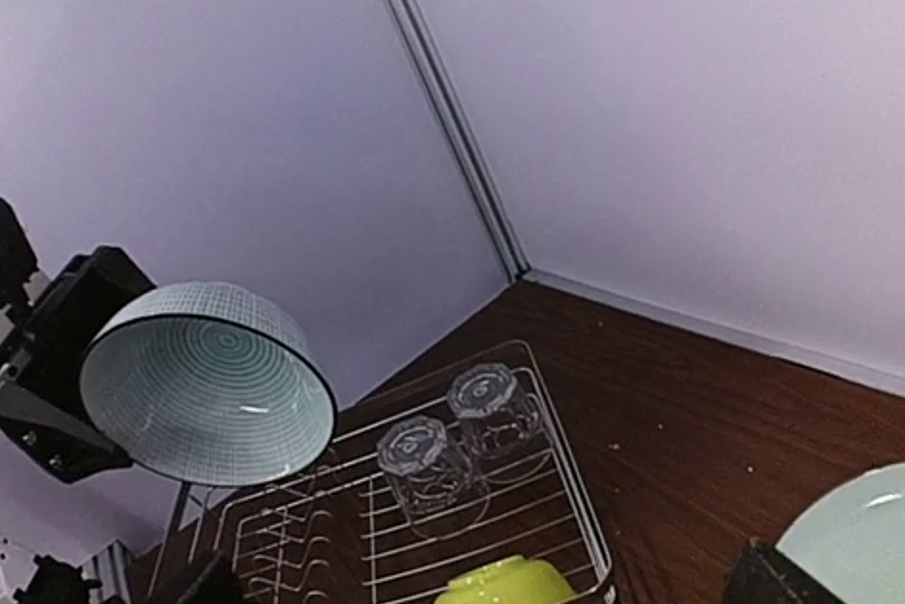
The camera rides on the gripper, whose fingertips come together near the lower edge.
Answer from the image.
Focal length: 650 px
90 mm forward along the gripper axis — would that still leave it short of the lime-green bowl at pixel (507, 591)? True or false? True
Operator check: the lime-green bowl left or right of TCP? right
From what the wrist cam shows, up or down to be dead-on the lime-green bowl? down
